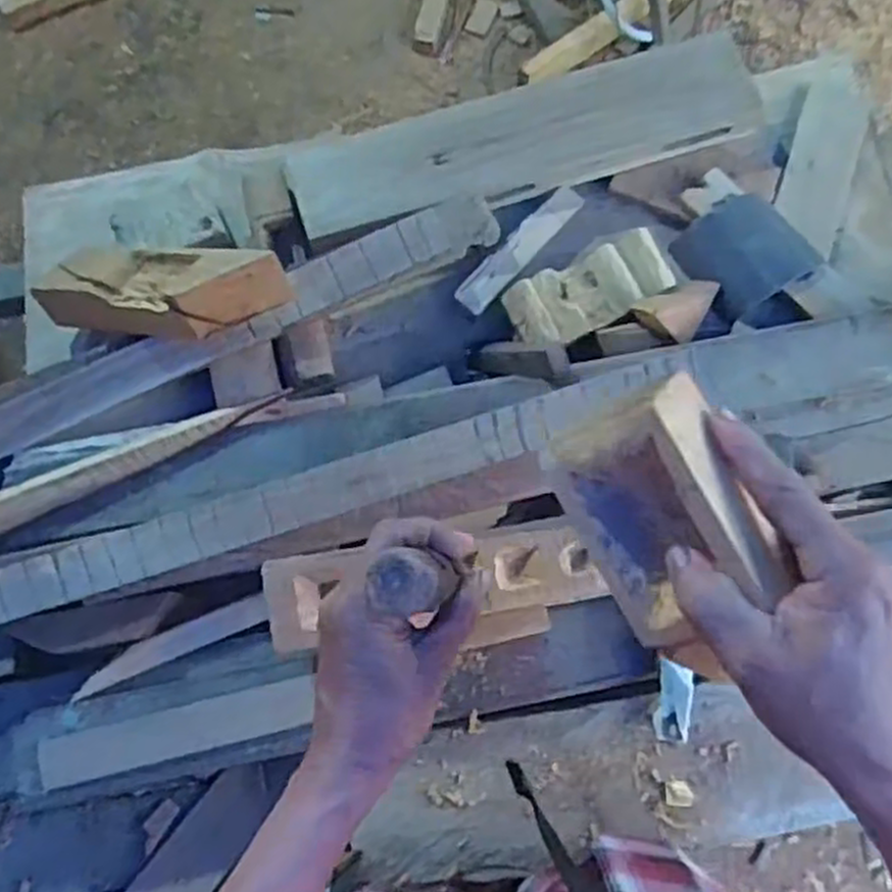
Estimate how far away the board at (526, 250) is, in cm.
77.0
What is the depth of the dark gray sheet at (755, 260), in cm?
77.2
